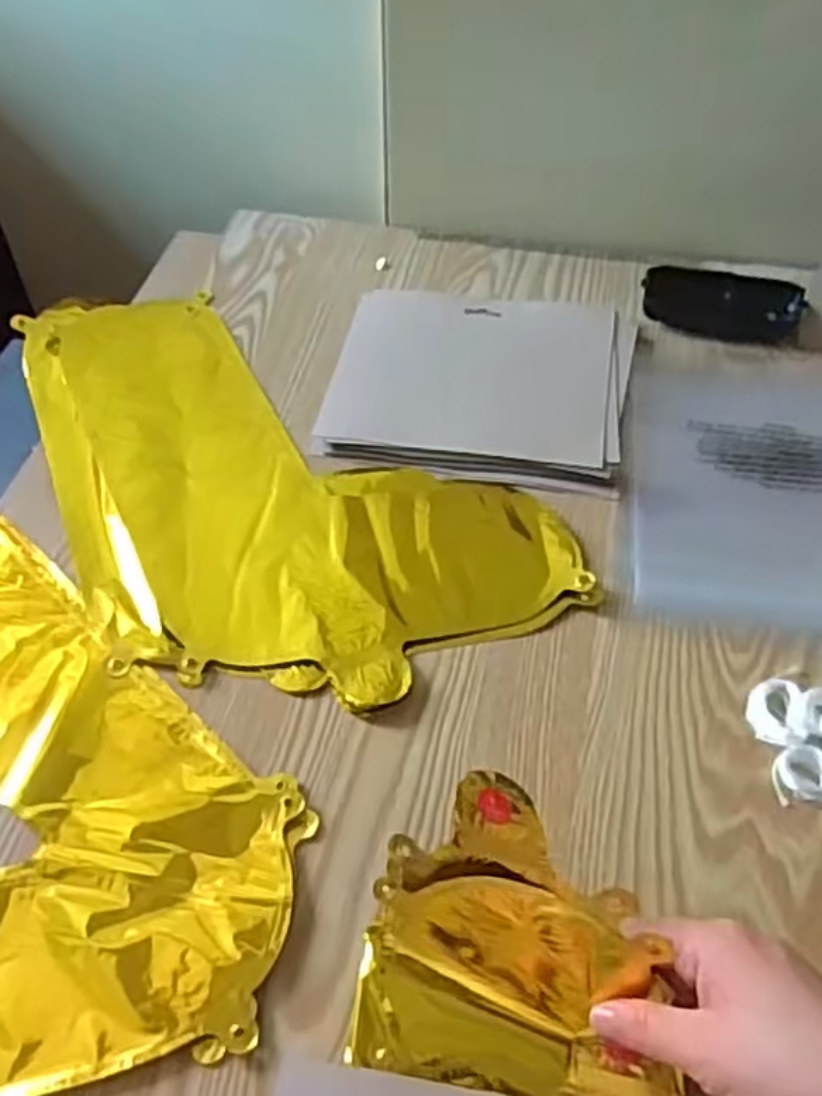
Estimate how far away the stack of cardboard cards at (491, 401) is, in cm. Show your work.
Endpoints: (334, 369), (624, 401)
True span ≈ 20.9 cm
Span in the image = √((624 − 334)² + (401 − 369)²) = 292 px
Focal length ≈ 890 px
Distance from the camera = focal length × true span ÷ span in the image = 890 × 20.9 ÷ 292 = 63.7 cm
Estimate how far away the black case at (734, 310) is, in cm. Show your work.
Endpoints: (641, 283), (807, 308)
True span ≈ 12.4 cm
Span in the image = √((807 − 641)² + (308 − 283)²) = 168 px
Distance from the camera = focal length × true span ÷ span in the image = 890 × 12.4 ÷ 168 = 65.7 cm
